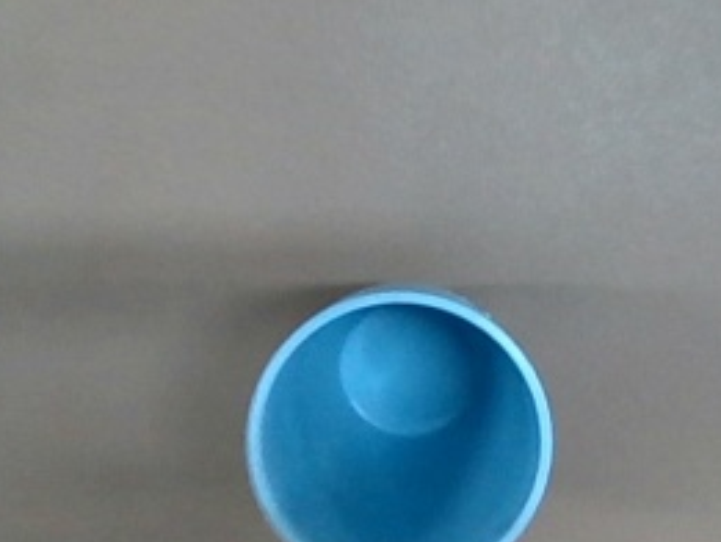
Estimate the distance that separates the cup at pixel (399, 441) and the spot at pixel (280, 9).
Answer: 15.2 centimetres
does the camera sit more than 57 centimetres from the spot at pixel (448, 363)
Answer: nope
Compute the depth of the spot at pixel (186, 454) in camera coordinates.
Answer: 38.4 centimetres
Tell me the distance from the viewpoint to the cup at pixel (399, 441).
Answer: 36.9 centimetres
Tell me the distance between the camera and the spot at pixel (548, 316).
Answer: 36.8 centimetres
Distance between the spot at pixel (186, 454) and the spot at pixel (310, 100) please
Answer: 13.2 centimetres
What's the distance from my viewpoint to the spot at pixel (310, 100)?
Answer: 36.8 centimetres
